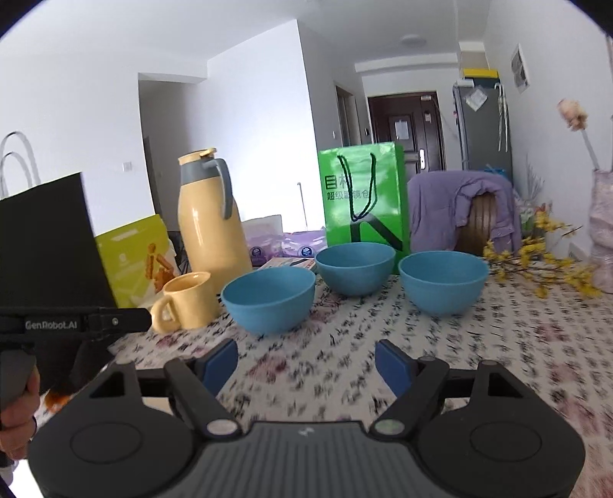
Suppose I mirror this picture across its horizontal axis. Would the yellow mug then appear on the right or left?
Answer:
Left.
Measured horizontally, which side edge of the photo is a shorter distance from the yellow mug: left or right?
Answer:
Left.
